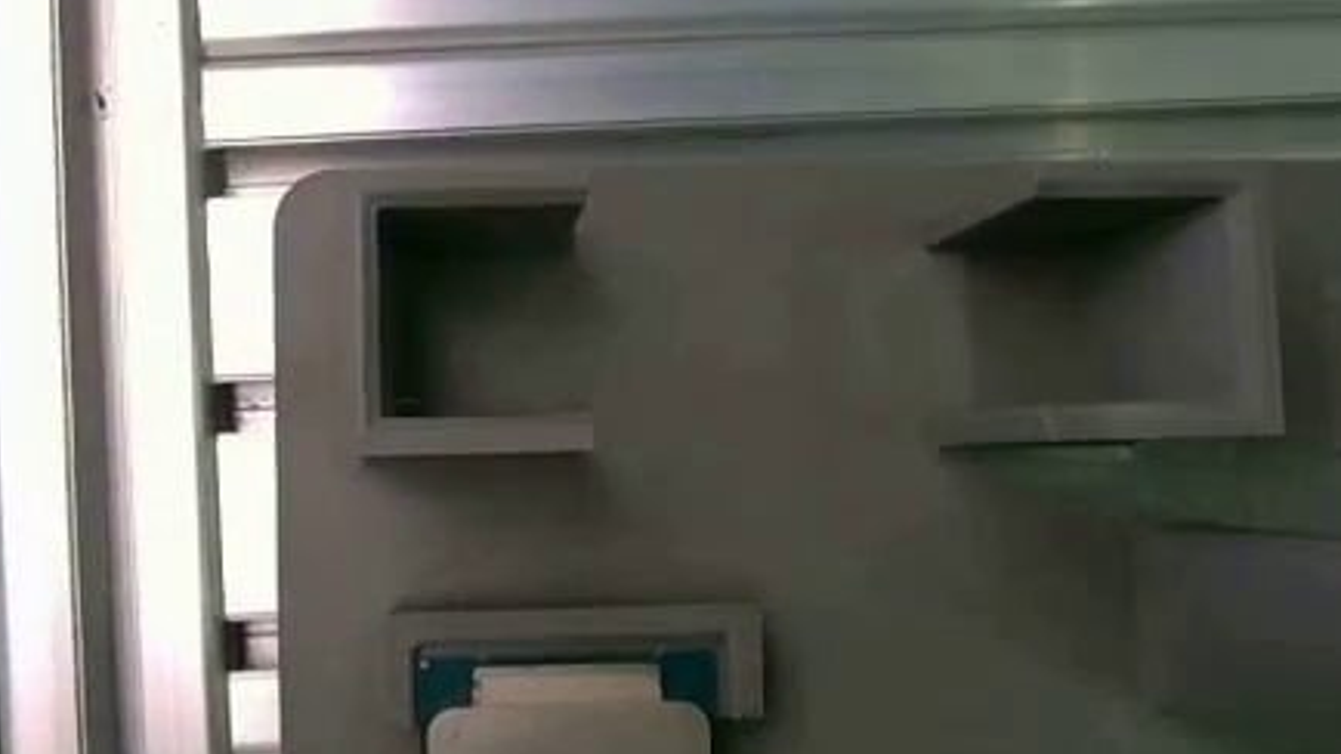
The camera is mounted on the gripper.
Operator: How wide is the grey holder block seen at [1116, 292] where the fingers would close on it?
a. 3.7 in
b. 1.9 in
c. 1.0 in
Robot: b
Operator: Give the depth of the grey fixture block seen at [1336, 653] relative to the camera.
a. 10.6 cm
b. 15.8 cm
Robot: b
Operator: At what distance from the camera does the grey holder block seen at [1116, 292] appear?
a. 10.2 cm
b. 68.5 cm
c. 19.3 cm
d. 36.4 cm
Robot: c
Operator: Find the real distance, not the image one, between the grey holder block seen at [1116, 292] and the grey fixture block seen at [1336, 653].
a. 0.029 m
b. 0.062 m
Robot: b
